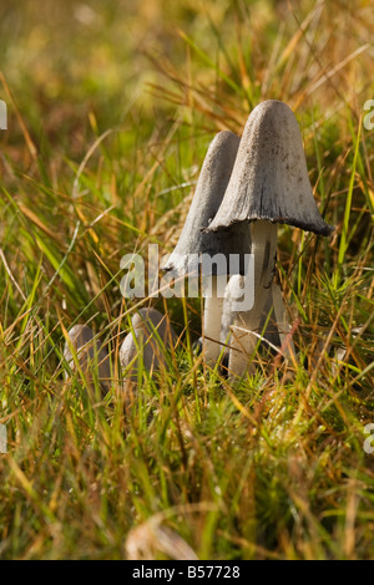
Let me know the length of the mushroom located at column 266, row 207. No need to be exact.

~12 centimeters

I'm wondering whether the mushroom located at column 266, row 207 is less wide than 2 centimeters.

no

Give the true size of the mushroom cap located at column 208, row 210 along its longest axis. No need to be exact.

~7 centimeters

